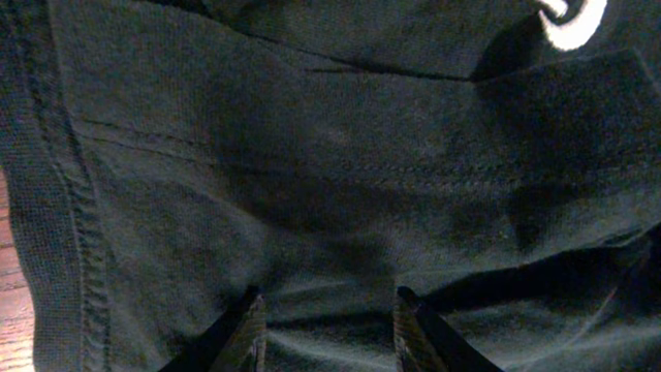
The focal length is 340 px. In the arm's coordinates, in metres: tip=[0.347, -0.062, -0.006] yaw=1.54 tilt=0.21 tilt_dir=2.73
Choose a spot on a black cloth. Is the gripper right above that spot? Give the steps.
Black cloth: at (309, 155)
Spot straight below the gripper: (328, 294)
Error right in the image ≈ -0.005 m
Error up in the image ≈ 0.042 m
Image right, in the arm's axes = (cos(yaw), sin(yaw)) = (cos(1.54), sin(1.54)) = (0.031, 1.000)
Image up, in the arm's axes = (-sin(yaw), cos(yaw)) = (-1.000, 0.031)
Move = error right × image right + error up × image up = -0.005 × (0.031, 1.000) + 0.042 × (-1.000, 0.031) = (-0.042, -0.004) m
New position = tip + move = (0.347, -0.062) + (-0.042, -0.004) = (0.305, -0.066) m
Length of the move = √((-0.042)² + (-0.004)²) = 0.042 m
Lined up (within 0.02 m)? 0.042 ≥ 0.02, so no
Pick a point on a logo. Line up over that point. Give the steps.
Logo: at (570, 24)
Spot straight below the gripper: (328, 294)
Error right in the image ≈ 0.058 m
Error up in the image ≈ 0.075 m
Image right, in the arm's axes = (cos(yaw), sin(yaw)) = (cos(1.54), sin(1.54)) = (0.031, 1.000)
Image up, in the arm's axes = (-sin(yaw), cos(yaw)) = (-1.000, 0.031)
Move = error right × image right + error up × image up = 0.058 × (0.031, 1.000) + 0.075 × (-1.000, 0.031) = (-0.073, 0.060) m
New position = tip + move = (0.347, -0.062) + (-0.073, 0.060) = (0.274, -0.002) m
Length of the move = √((-0.073)² + 0.060²) = 0.094 m
Lined up before moving (within 0.02 m)? 0.094 ≥ 0.02, so no
